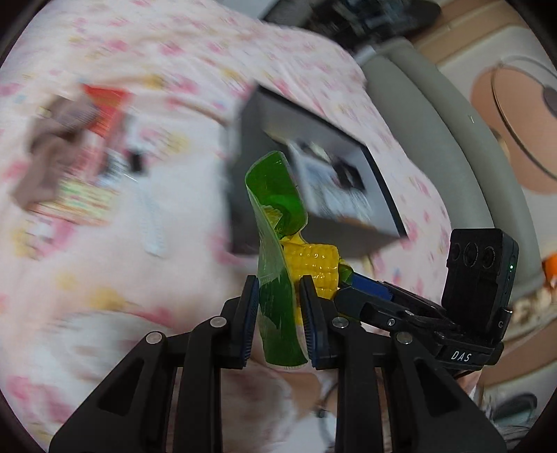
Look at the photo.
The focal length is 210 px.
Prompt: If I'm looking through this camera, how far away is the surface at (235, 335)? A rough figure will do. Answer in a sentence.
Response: That's 7 centimetres.

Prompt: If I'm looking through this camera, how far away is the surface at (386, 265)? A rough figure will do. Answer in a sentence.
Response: That's 41 centimetres.

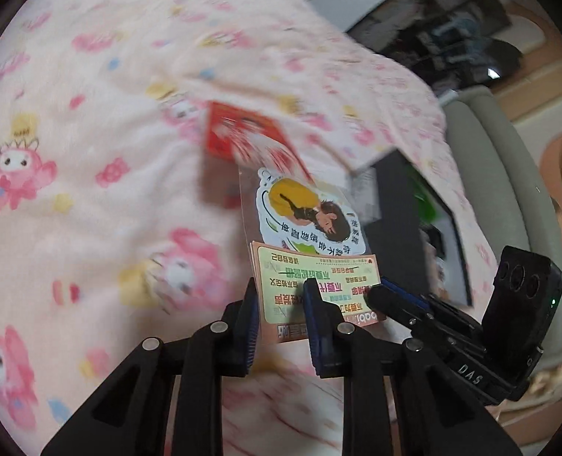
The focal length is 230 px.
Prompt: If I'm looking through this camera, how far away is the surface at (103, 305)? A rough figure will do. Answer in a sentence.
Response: That's 12 centimetres.

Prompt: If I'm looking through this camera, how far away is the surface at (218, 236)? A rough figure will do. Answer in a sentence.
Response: That's 20 centimetres.

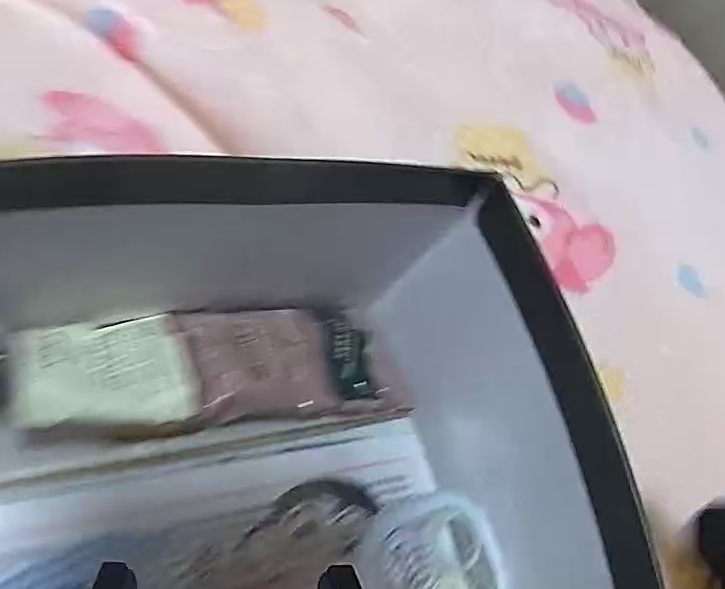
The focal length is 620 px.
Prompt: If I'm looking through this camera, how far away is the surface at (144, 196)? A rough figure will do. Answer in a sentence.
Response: That's 14 centimetres.

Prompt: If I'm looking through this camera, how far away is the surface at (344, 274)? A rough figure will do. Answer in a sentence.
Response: That's 21 centimetres.

